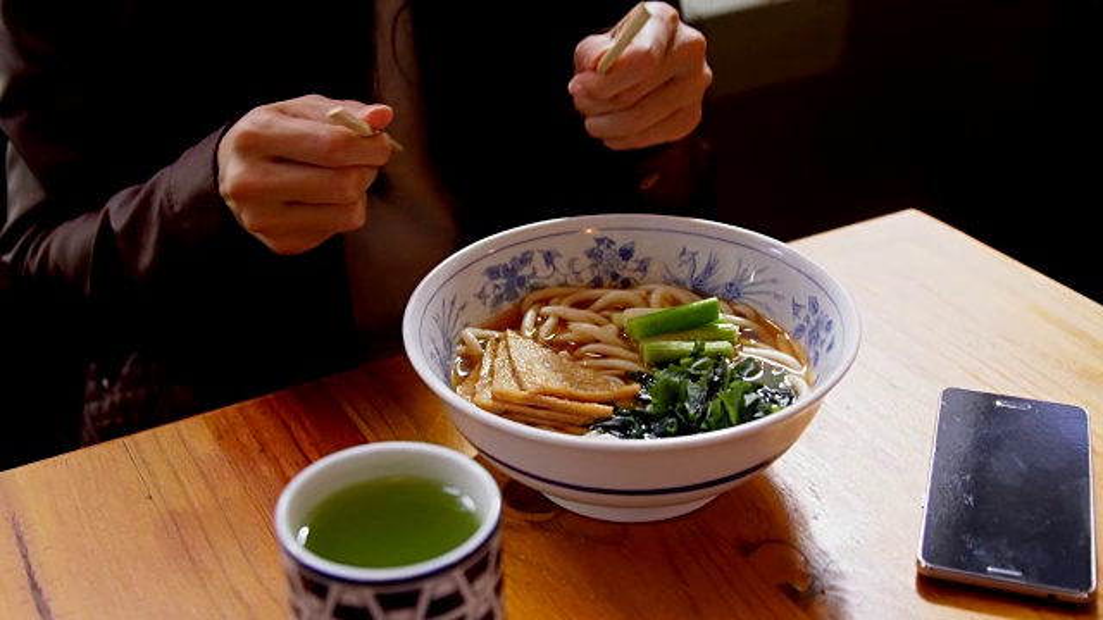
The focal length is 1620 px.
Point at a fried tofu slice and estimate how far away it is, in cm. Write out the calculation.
Location: (521, 402)
Edges: (469, 374), (605, 417)
Size in pixels = √((605 - 469)² + (417 - 374)²) = 143 px
Actual size ≈ 6.4 cm
Depth = focal length × actual size / size in pixels = 1620 × 6.4 / 143 = 72.5 cm
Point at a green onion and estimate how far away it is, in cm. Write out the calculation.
Location: (674, 319)
Edges: (628, 331), (719, 307)
Size in pixels = √((719 - 628)² + (331 - 307)²) = 94 px
Actual size ≈ 4.6 cm
Depth = focal length × actual size / size in pixels = 1620 × 4.6 / 94 = 79.3 cm
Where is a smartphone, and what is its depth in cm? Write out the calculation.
Location: (1010, 496)
Edges: (986, 393), (1033, 595)
Size in pixels = √((1033 - 986)² + (595 - 393)²) = 207 px
Actual size ≈ 9.2 cm
Depth = focal length × actual size / size in pixels = 1620 × 9.2 / 207 = 72.0 cm
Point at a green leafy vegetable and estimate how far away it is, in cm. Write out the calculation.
Location: (698, 398)
Edges: (592, 426), (781, 381)
Size in pixels = √((781 - 592)² + (426 - 381)²) = 194 px
Actual size ≈ 8.8 cm
Depth = focal length × actual size / size in pixels = 1620 × 8.8 / 194 = 73.5 cm
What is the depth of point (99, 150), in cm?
98.3
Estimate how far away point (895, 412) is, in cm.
80.1
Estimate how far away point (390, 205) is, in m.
1.041
